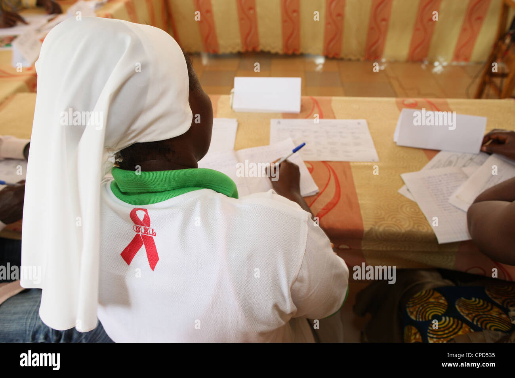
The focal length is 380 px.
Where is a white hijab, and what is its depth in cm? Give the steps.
Position in the image: (82, 154)
Edge pixels: (41, 318), (126, 22)
Span in pixels = sqrt((126 - 41)**2 + (318 - 22)**2) = 308 px
Actual span ~ 52.4 cm
Depth = focal length * actual span / span in pixels = 380 * 52.4 / 308 = 64.6 cm
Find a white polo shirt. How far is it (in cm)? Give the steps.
Position in the image: (211, 263)
Edge pixels: (102, 242), (347, 287)
Span in pixels = sqrt((347 - 102)**2 + (287 - 242)**2) = 249 px
Actual span ~ 44.5 cm
Depth = focal length * actual span / span in pixels = 380 * 44.5 / 249 = 67.9 cm
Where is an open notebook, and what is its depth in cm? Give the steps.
Position in the image: (255, 166)
Edge pixels: (199, 162), (308, 172)
Span in pixels = sqrt((308 - 199)**2 + (172 - 162)**2) = 109 px
Actual span ~ 32.0 cm
Depth = focal length * actual span / span in pixels = 380 * 32.0 / 109 = 111.6 cm
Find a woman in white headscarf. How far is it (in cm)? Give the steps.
Position in the image: (157, 205)
Edge pixels: (36, 63), (273, 339)
Span in pixels = sqrt((273 - 36)**2 + (339 - 63)**2) = 364 px
Actual span ~ 64.0 cm
Depth = focal length * actual span / span in pixels = 380 * 64.0 / 364 = 66.8 cm
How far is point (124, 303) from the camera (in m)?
0.705
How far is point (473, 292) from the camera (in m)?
1.024
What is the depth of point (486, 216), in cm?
89.4
